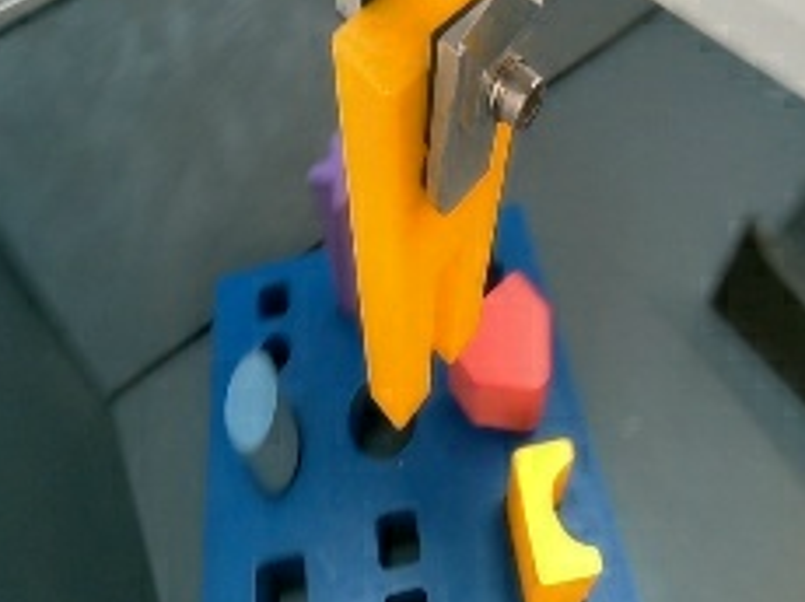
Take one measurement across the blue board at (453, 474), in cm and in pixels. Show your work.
Real span: about 22.9 cm
Endpoints: (211, 474), (600, 474)
Span in pixels = 600 - 211 = 389 px
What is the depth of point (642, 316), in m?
0.406
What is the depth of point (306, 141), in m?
0.459
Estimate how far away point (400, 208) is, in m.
0.136
